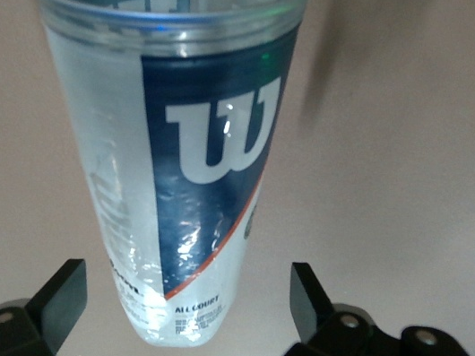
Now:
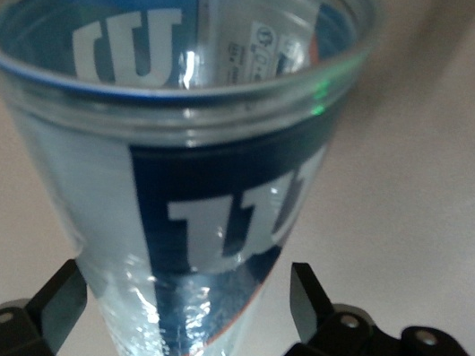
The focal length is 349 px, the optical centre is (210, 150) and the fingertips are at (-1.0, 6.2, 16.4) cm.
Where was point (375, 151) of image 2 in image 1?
[342, 122]
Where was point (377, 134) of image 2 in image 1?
[339, 105]
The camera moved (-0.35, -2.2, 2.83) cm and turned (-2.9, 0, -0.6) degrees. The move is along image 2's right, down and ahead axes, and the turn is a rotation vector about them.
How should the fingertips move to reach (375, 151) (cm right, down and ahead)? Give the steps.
In image 1: (342, 122)
Lens distortion: small
Corrected for the turn = (342, 122) rotated by (2.9, 0, 0.6) degrees = (343, 106)
Shift in y = 106 - 151 = -45 px
Pixels from centre = 106 - 150 = -44 px
Depth = (focal length * move down - pixels from centre * move ahead) / shift = (349 * (-2.2) - (-44) * 2.83) / (-45) = (-767.8 - (-124.52)) / (-45) = -643.28 / (-45) = 14.3 cm
Right of the camera = (x - centre x) * depth / focal length = (375 - 210) * 14.3 / 349 = 6.8 cm
Down from the camera = (y - centre y) * depth / focal length = (151 - 150) * 14.3 / 349 = 0.0 cm
Offset = (right, down, depth) - fingertips = (6.8, 0.0, 14.3) - (-1.0, 6.2, 16.4) = (7.8, -6.2, -2.1) cm
Between the fingers? no
